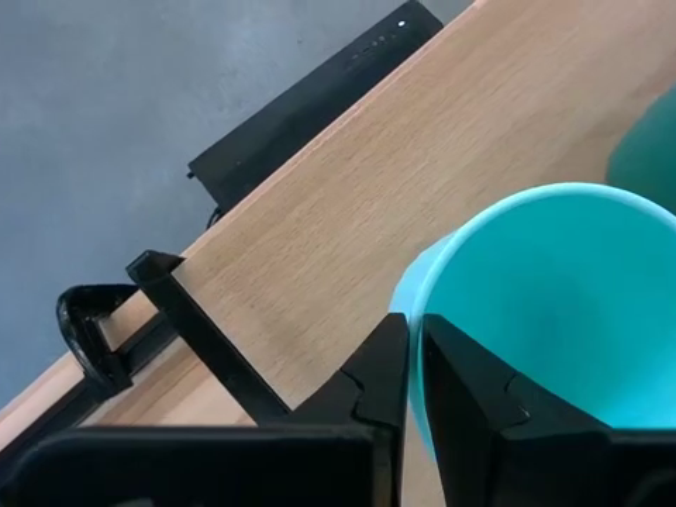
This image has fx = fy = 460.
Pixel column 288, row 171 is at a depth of 0.206m.
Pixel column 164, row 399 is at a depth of 0.346m.
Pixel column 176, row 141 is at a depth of 1.231m.
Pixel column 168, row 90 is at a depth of 1.243m.
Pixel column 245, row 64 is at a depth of 1.237m.
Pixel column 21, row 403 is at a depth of 0.338m.
